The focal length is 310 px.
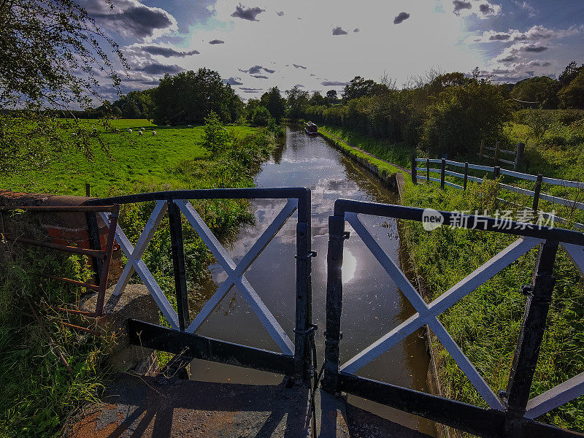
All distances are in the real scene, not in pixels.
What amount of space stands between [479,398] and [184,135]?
38.9 metres

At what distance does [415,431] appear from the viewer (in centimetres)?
215

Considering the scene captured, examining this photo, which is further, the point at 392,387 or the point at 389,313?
the point at 389,313

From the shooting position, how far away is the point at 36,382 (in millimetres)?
2256

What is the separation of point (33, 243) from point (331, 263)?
289 cm

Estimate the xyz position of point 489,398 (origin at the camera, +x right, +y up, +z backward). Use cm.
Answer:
(117, -106, -186)

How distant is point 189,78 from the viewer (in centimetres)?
5650

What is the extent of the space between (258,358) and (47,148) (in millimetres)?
4531

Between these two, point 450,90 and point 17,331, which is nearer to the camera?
point 17,331

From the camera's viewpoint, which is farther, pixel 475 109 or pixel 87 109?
pixel 475 109

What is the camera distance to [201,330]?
5617mm

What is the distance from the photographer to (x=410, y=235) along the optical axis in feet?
26.5

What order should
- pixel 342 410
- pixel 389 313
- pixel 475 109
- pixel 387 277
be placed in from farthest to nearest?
pixel 475 109 > pixel 387 277 > pixel 389 313 > pixel 342 410

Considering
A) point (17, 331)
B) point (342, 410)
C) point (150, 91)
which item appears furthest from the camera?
point (150, 91)

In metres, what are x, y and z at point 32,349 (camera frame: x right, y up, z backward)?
(-2.05, -1.03, -2.47)

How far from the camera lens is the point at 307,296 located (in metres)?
2.17

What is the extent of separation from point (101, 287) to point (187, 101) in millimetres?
58659

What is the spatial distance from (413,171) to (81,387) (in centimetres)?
1390

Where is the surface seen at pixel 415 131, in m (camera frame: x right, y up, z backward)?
(8.46, 5.97, -21.41)

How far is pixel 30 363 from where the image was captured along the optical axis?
95.3 inches

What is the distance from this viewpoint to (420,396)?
207cm

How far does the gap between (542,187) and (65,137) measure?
40.8 ft

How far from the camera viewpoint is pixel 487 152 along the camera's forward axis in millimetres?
15328
